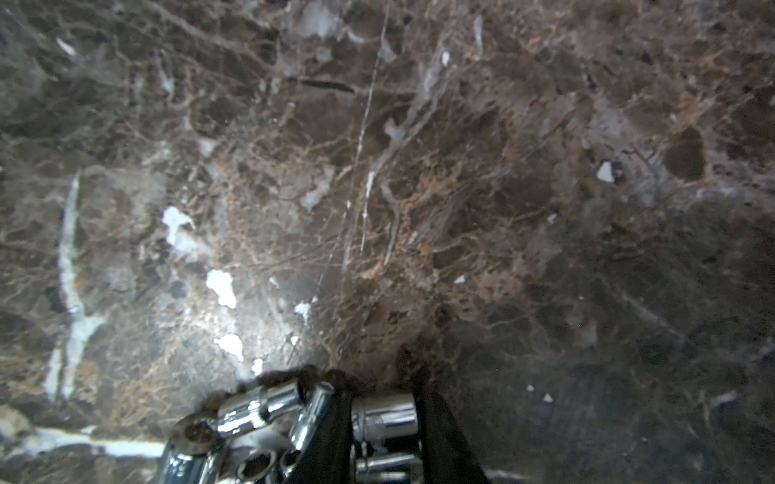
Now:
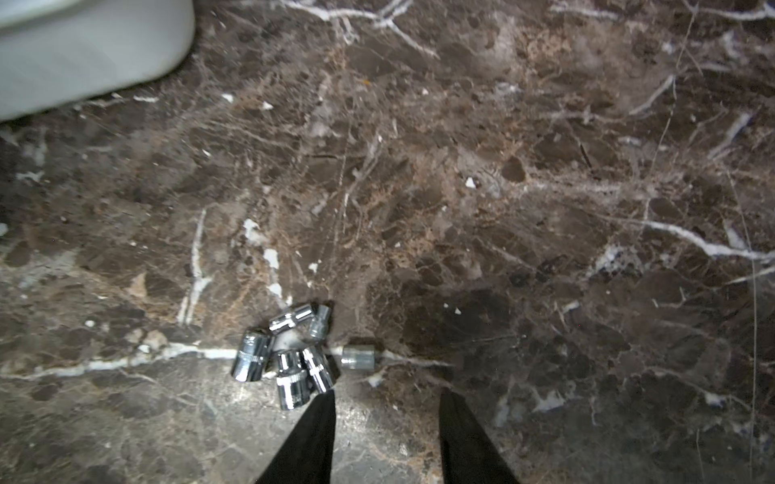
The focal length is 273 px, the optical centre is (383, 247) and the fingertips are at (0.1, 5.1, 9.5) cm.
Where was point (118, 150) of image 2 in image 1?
out of view
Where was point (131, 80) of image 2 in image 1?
out of view
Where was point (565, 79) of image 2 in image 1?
out of view
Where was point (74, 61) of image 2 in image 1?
out of view
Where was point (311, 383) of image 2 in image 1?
out of view
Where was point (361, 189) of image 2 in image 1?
[401, 165]
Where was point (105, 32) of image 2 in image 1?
out of view
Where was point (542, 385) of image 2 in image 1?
out of view
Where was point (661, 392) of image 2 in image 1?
out of view
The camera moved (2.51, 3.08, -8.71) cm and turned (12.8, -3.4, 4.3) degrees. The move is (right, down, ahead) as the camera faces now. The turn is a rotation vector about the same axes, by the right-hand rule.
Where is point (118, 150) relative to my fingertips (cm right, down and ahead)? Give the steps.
Match in image 1: out of view, so can't triangulate
Depth by eye: about 18.9 cm
Right of the camera: about -18.4 cm
Down from the camera: about -6.3 cm
From the fingertips = (right, down, depth) - fingertips = (-18.4, -6.3, 18.9) - (0.1, 5.1, 9.5) = (-18.5, -11.4, 9.4) cm
Between the fingers? no
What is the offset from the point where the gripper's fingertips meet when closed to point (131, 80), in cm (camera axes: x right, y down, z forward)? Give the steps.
Match in image 1: out of view, so can't triangulate
Depth by eye: about 18.3 cm
Right of the camera: about -17.0 cm
Down from the camera: about -10.5 cm
From the fingertips = (right, down, depth) - fingertips = (-17.0, -10.5, 18.3) - (0.1, 5.1, 9.5) = (-17.1, -15.6, 8.8) cm
Between the fingers? no
